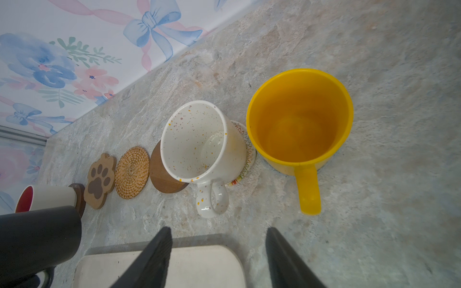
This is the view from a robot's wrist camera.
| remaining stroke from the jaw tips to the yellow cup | 13.3 cm |
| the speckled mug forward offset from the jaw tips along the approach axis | 18.1 cm |
